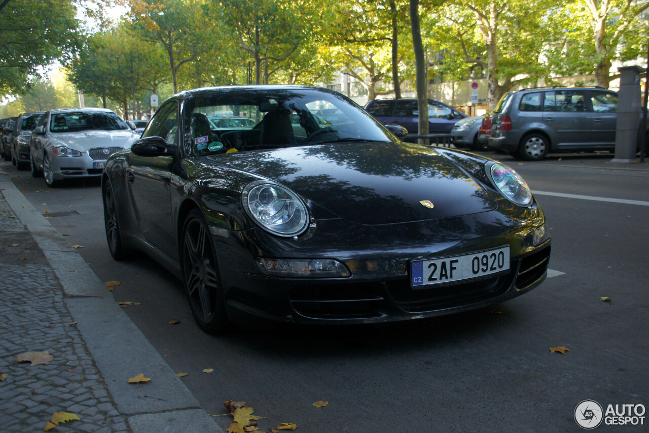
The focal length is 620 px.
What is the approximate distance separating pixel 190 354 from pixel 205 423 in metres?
0.86

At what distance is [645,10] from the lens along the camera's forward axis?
33625mm

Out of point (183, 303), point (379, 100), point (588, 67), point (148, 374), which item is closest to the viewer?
point (148, 374)

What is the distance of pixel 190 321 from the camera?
150 inches

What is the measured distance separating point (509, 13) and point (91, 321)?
3694cm

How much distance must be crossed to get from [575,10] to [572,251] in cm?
2913

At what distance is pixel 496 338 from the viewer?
3.26 m

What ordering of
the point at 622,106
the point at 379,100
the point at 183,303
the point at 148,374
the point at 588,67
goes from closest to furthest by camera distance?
the point at 148,374
the point at 183,303
the point at 622,106
the point at 379,100
the point at 588,67

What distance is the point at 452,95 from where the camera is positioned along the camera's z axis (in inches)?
1907

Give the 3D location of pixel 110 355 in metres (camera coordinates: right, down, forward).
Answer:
(-1.08, 0.70, 3.16)

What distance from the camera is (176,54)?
42.7 meters

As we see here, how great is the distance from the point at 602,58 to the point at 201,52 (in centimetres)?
2533

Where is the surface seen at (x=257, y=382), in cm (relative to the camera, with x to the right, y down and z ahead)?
(-31, 76, 288)

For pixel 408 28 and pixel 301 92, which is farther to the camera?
pixel 408 28

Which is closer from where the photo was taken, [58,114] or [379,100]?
[58,114]

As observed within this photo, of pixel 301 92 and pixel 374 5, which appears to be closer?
pixel 301 92

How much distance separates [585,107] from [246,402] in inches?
577

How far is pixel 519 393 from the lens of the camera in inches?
103

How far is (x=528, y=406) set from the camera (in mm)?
2500

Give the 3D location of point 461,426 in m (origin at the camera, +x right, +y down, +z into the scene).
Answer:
(0.52, 0.80, 2.37)

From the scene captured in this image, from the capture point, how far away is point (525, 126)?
15.3 m

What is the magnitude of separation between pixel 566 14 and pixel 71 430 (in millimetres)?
37649

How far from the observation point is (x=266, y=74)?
120ft
